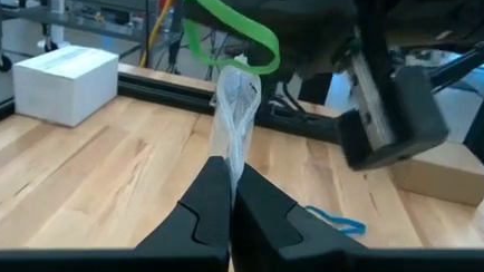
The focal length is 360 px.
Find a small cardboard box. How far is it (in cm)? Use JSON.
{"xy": [64, 79], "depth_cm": 52.2}
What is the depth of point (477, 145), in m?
0.57
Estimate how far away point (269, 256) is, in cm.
6.3
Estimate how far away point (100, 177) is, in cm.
44.6
